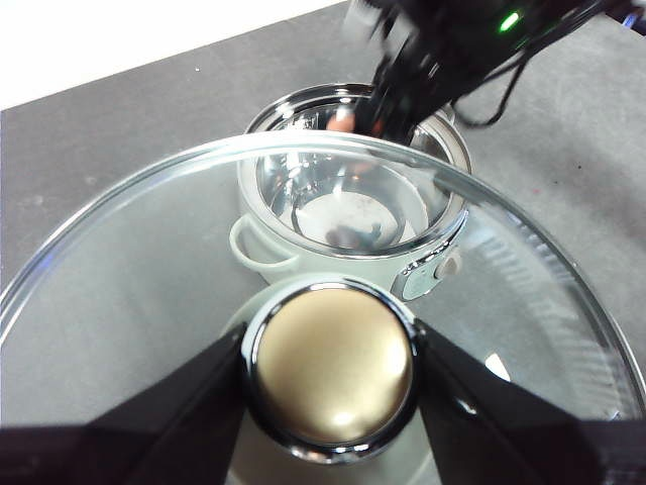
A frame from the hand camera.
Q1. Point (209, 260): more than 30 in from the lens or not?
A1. No

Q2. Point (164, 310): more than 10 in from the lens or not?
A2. Yes

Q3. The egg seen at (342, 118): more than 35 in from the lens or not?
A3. No

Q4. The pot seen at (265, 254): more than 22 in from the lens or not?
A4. No

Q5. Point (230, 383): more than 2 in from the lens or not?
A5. Yes

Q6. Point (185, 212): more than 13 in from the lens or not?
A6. Yes

